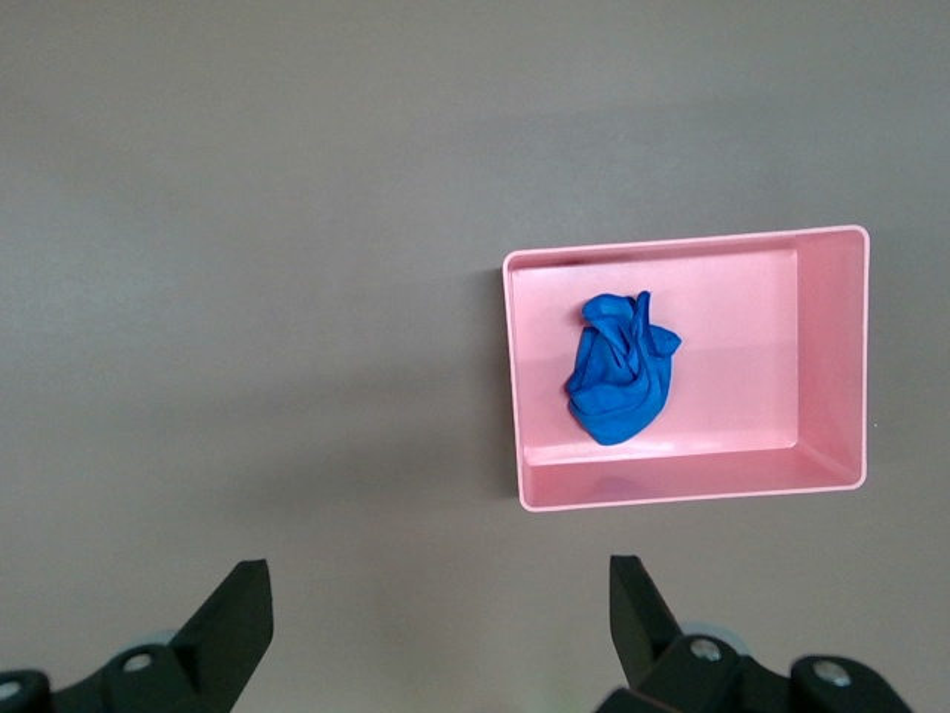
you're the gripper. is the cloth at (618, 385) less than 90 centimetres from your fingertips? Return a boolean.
true

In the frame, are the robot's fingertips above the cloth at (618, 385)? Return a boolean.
false

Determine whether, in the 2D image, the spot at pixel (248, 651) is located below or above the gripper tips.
below

